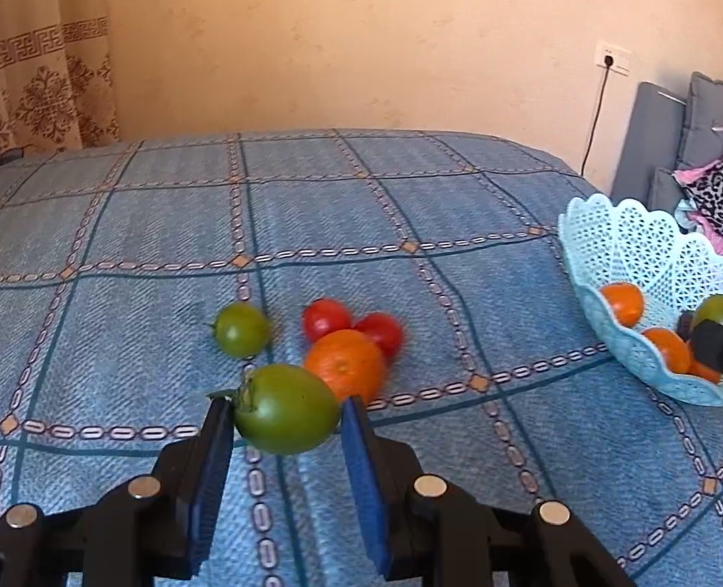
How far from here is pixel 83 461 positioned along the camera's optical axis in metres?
0.147

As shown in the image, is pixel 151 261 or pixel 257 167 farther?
pixel 257 167

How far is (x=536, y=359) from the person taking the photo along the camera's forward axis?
24.2 cm

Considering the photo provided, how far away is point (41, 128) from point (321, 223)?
1.973 feet

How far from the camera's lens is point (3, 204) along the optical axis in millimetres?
292

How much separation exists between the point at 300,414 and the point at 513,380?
160mm

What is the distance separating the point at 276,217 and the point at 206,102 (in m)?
0.833

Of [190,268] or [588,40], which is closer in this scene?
[190,268]

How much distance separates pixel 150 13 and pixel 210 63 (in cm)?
21.3

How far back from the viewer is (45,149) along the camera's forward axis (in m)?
0.553

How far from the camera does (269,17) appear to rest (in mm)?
854

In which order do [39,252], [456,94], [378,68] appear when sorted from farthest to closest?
[456,94] → [378,68] → [39,252]

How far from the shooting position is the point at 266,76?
95.0 centimetres

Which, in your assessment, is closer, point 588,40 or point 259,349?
point 259,349

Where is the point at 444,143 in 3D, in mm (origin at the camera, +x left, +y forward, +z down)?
(-112, 509, -191)

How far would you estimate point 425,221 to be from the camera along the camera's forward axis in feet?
1.136

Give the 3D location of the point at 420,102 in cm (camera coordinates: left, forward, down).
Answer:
(-18.2, 108.4, -53.3)

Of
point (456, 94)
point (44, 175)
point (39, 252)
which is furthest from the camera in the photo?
point (456, 94)

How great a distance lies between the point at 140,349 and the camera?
205 mm

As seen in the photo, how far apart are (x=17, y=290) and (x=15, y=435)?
126 millimetres

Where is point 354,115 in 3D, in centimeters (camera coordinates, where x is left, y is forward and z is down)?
(0.6, 107.0, -48.5)

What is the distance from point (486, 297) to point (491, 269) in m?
0.033

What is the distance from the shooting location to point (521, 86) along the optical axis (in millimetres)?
1104
